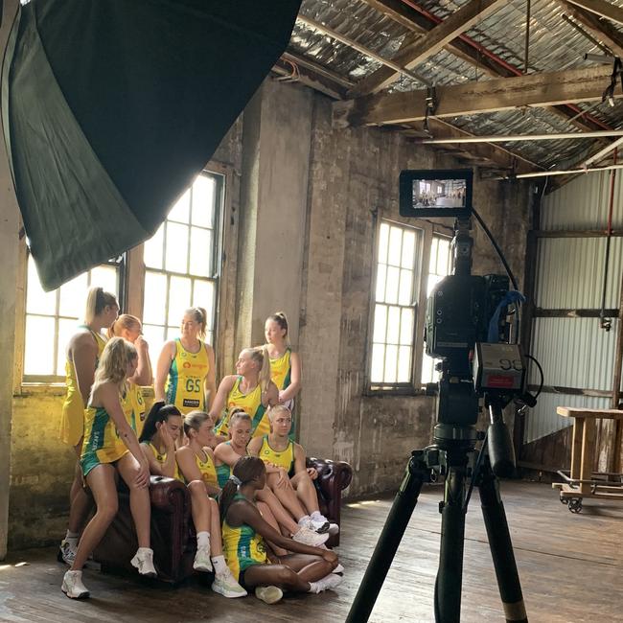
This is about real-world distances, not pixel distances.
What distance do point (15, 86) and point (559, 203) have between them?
31.7ft

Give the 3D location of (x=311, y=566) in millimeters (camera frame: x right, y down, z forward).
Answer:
(-3, 1372, 4332)

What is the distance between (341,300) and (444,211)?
4950mm

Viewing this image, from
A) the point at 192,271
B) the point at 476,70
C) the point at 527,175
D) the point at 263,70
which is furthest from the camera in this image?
the point at 527,175

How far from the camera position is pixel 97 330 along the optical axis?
450 cm

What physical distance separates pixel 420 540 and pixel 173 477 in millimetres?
2108

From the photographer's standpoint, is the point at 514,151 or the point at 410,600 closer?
the point at 410,600

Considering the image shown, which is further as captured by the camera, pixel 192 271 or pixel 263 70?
pixel 192 271

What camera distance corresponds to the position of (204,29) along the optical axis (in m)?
0.81

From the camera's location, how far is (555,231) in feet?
32.2

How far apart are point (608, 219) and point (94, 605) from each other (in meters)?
7.48

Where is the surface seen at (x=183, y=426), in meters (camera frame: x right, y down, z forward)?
(-0.74, 0.67, 4.64)

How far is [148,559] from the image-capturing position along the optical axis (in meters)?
4.16

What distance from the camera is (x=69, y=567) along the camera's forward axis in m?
4.49

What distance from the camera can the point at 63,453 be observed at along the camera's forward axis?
500 cm

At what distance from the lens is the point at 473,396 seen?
2203 mm

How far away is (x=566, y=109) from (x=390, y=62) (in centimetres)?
290

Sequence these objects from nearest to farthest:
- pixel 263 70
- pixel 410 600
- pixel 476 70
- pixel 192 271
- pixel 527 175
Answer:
1. pixel 263 70
2. pixel 410 600
3. pixel 192 271
4. pixel 476 70
5. pixel 527 175

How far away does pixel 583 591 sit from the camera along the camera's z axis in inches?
183

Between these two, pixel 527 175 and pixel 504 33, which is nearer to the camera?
pixel 504 33

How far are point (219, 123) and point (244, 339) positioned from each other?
5.45 meters

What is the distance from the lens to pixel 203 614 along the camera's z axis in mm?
3840

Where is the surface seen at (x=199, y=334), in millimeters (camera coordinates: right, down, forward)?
(-742, 150, 5359)
